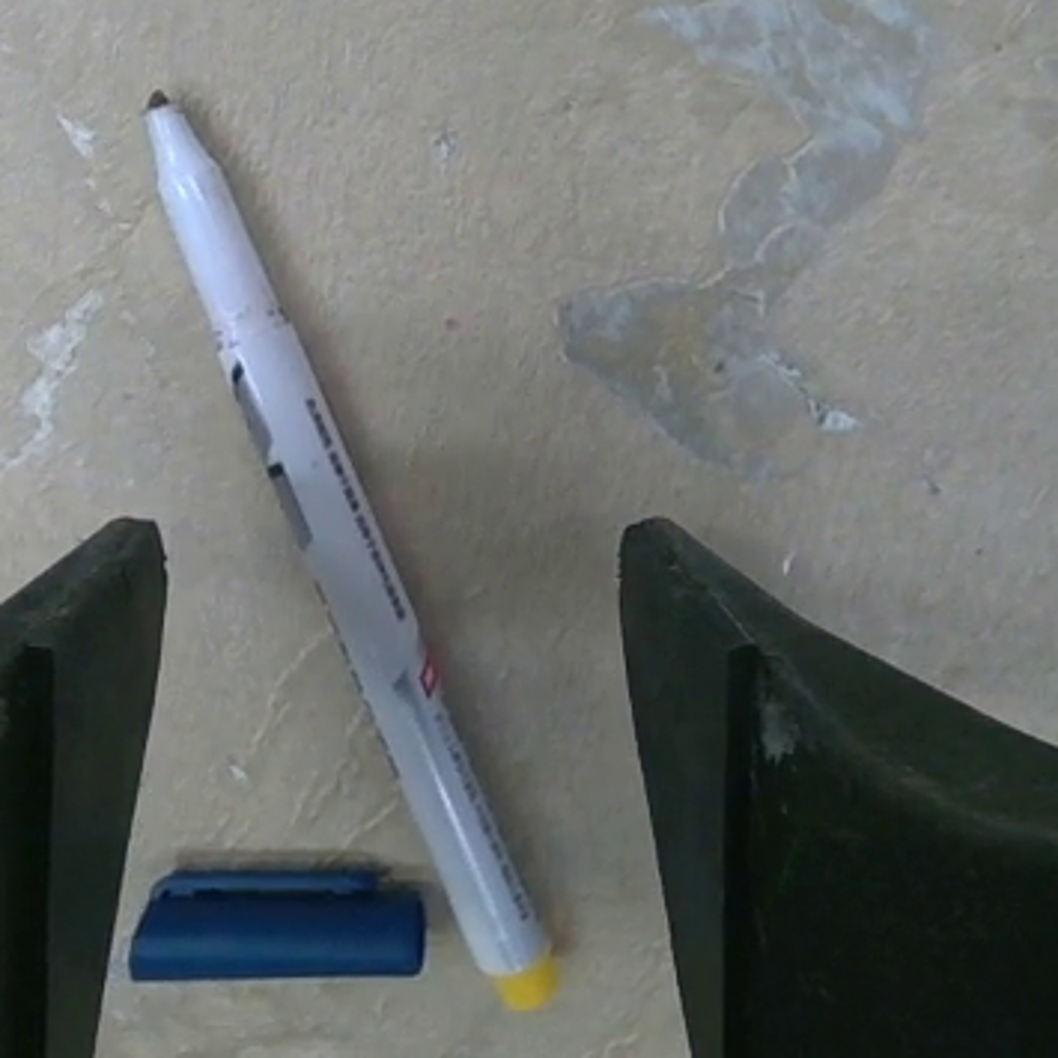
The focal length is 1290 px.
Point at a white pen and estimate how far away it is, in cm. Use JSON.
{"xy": [287, 412], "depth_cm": 15.8}
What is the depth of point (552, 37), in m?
0.149
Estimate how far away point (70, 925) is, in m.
0.108
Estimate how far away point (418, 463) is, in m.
0.165
